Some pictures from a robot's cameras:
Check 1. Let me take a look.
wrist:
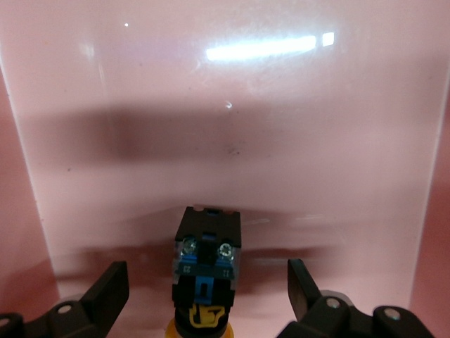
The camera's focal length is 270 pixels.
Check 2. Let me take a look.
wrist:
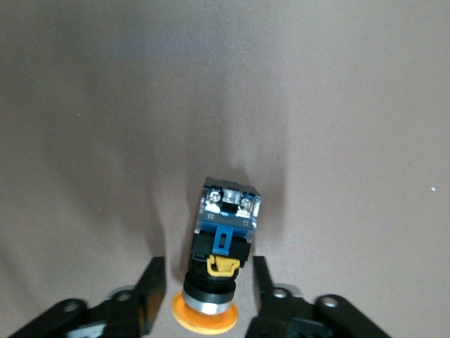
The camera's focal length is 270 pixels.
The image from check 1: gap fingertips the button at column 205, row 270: 1.7 inches.
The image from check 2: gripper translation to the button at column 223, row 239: 0.4 inches right; 1.1 inches up; 1.0 inches back.
